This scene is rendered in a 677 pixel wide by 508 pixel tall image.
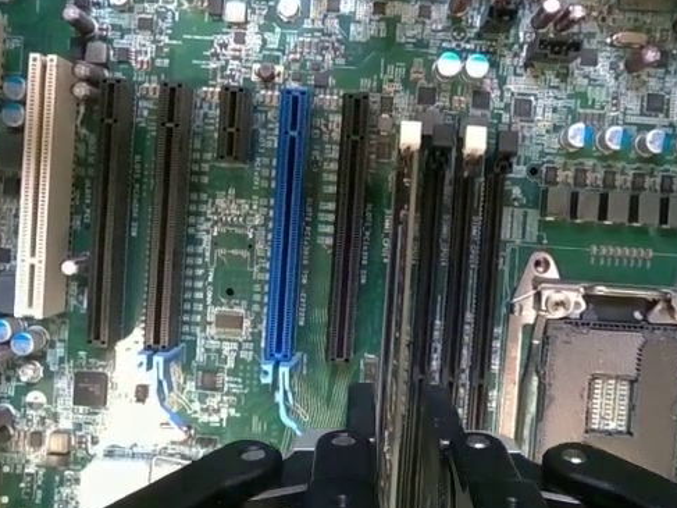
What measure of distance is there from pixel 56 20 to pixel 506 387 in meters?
0.203

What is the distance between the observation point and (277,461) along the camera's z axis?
10.2cm

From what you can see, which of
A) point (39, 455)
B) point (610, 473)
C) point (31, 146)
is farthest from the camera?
point (39, 455)

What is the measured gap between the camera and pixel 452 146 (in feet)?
0.550

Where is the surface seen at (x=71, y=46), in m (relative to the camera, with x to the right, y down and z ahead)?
(-0.093, -0.072, 0.190)

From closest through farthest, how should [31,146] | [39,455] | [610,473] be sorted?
[610,473]
[31,146]
[39,455]

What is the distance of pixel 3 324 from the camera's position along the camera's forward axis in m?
0.189

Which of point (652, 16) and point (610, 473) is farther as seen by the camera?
point (652, 16)

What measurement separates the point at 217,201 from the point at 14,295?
0.249 feet

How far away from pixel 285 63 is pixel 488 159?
77 mm

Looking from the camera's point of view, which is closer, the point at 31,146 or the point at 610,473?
the point at 610,473

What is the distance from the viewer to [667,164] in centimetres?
18.5

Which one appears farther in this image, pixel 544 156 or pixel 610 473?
pixel 544 156

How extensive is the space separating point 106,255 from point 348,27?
11.3 centimetres

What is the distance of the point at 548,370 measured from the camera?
18.9 cm

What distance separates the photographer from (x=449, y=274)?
188mm

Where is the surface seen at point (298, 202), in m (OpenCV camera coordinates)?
(-0.013, -0.017, 0.184)

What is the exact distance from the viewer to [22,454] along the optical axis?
0.653 ft

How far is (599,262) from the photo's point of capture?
187 millimetres

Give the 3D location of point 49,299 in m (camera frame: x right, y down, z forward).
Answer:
(-0.095, 0.015, 0.183)

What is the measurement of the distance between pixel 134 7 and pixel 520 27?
134mm

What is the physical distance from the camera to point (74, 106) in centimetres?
18.7

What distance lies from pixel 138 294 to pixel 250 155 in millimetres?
63
